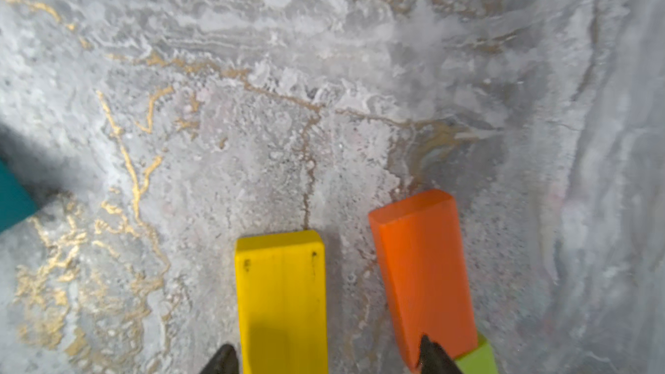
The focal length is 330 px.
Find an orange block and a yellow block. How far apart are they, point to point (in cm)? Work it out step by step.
Orange block: pixel (417, 235), depth ≈ 11.5 cm
Yellow block: pixel (279, 262), depth ≈ 10.6 cm
Gap in the image plane ≈ 4.7 cm
Depth gap = 11.5 - 10.6 = 0.9 cm
Straight-line distance = sqrt(gap in the image plane^2 + depth gap^2) = sqrt(4.7^2 + 0.9^2) = 4.8 cm
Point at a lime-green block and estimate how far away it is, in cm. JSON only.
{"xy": [476, 363], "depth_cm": 13.1}
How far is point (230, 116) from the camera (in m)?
0.108
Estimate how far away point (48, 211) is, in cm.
9.9
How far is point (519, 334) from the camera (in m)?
0.161
